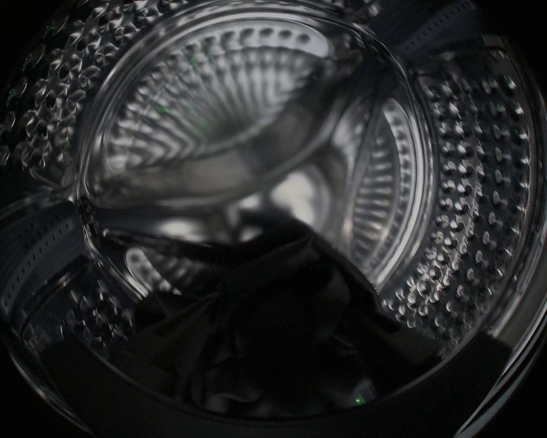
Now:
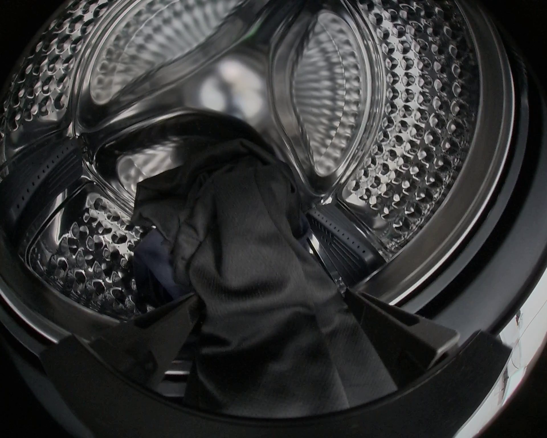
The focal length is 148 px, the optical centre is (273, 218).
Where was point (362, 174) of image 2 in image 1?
[401, 293]
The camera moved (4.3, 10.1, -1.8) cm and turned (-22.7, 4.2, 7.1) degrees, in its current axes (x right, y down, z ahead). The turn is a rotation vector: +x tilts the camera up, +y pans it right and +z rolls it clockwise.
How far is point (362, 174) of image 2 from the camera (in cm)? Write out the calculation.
Same point in image 1: (401, 293)
Lens distortion: too large to triangulate
Estimated depth ≈ 24.8 cm
